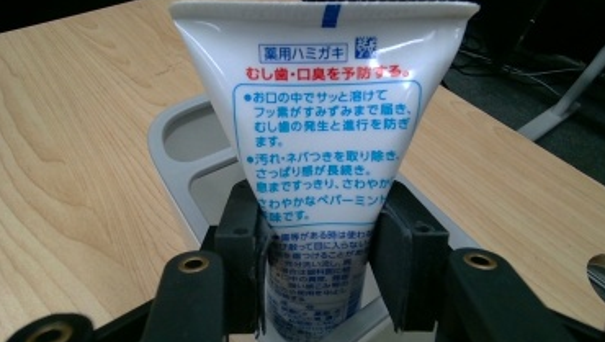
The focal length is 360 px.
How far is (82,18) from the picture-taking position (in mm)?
400

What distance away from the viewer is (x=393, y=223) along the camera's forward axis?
0.08m

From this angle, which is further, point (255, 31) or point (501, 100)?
point (501, 100)

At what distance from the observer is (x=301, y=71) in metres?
0.07

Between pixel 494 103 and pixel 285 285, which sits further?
pixel 494 103

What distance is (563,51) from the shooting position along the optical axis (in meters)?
1.78

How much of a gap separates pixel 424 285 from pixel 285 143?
0.137 ft

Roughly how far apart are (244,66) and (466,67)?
1.85 meters

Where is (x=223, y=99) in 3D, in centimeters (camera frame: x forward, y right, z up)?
(7.5, -1.7, 1.5)

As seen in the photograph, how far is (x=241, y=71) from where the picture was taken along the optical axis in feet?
0.24

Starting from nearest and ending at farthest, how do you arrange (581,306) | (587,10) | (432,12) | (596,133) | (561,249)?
1. (432,12)
2. (581,306)
3. (561,249)
4. (596,133)
5. (587,10)

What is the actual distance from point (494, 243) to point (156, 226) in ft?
0.79

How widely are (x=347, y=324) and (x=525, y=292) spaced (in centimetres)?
4.4

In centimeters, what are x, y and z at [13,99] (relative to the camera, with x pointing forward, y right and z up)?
(30.6, -25.8, 6.5)

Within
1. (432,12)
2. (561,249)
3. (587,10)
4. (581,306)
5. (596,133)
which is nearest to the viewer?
(432,12)

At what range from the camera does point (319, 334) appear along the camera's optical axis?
9.1 centimetres

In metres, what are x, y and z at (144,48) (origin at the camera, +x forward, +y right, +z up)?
(0.373, -0.168, 0.131)

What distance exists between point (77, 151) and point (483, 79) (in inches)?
68.13

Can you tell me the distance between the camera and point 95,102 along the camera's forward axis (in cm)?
31.3

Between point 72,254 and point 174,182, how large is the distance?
0.503 feet

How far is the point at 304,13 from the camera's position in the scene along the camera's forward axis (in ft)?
0.23

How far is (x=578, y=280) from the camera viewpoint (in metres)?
0.24

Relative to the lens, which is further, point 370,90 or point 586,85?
point 586,85
